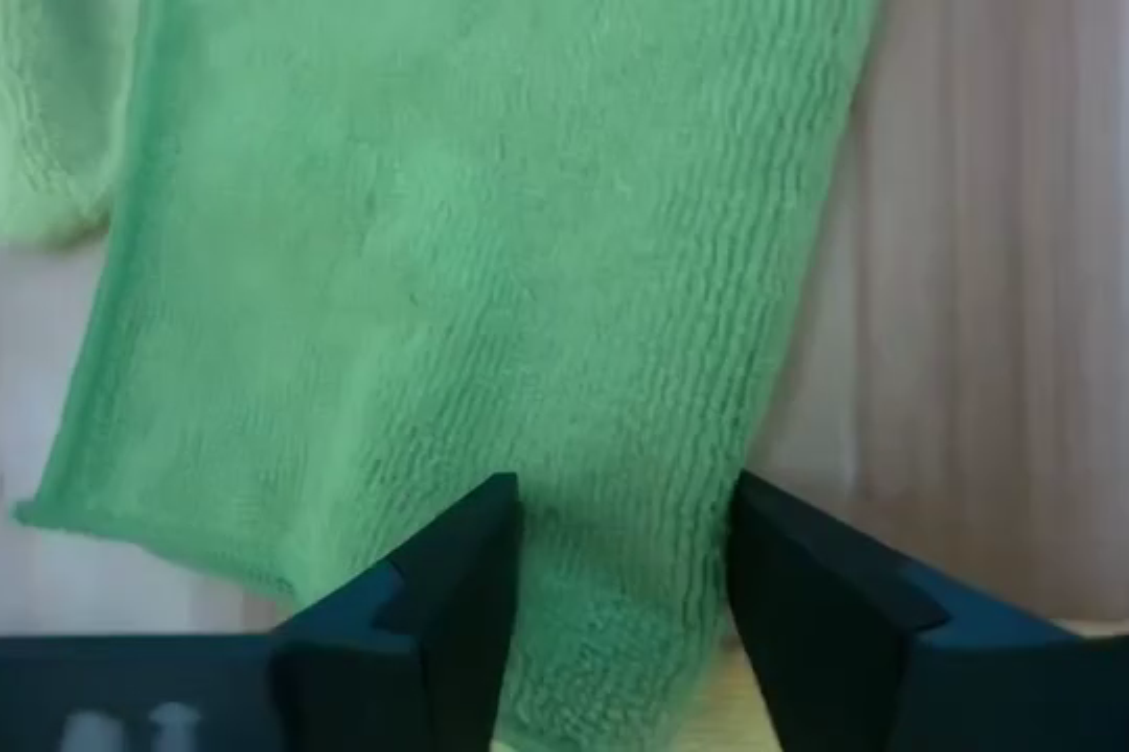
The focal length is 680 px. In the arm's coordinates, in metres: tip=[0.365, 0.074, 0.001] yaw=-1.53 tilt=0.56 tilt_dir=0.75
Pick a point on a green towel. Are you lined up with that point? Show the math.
Green towel: pixel (3, 72)
Going straight down, the gripper lands at: (612, 501)
Error right in the picture ≈ -0.152 m
Error up in the picture ≈ 0.100 m
Picture right, in the arm's axes = (cos(yaw), sin(yaw)) = (cos(-1.53), sin(-1.53)) = (0.041, -0.999)
Picture up, in the arm's axes = (-sin(yaw), cos(yaw)) = (0.999, 0.041)
Move = error right × picture right + error up × picture up = -0.152 × (0.041, -0.999) + 0.100 × (0.999, 0.041) = (0.094, 0.156) m
New position = tip + move = (0.365, 0.074) + (0.094, 0.156) = (0.459, 0.230) m
Distance to move = √(0.094² + 0.156²) = 0.182 m
Lined up (within 0.02 m)? 0.182 ≥ 0.02, so no
